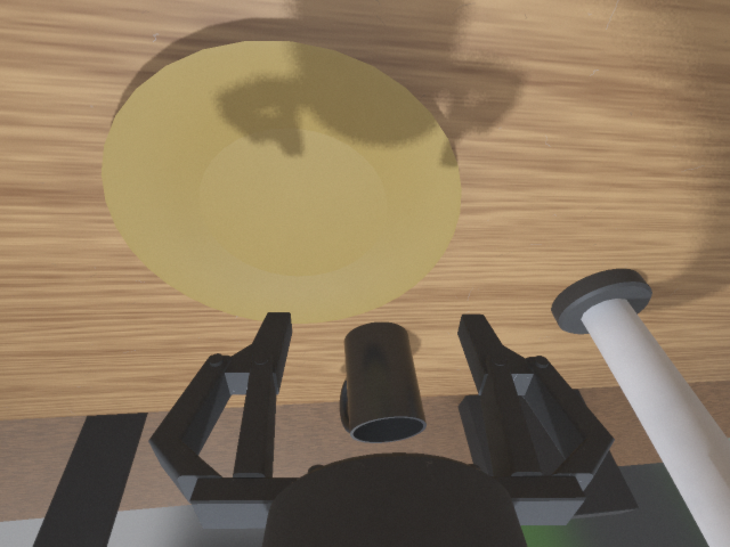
In terms of distance from the camera, does the spot at (26, 270) exceed the spot at (558, 43)?
Answer: yes
Do you think the mug at (380, 385) or the plate at (281, 181) is closer to the camera?
Answer: The plate, I think.
Please verify whether the lens is less than 21 centimeters from the spot at (170, 316).
Answer: no
For the log: distance between the plate at (281, 181) and the spot at (345, 153) in centimetres?
Answer: My estimate is 4.6 centimeters.
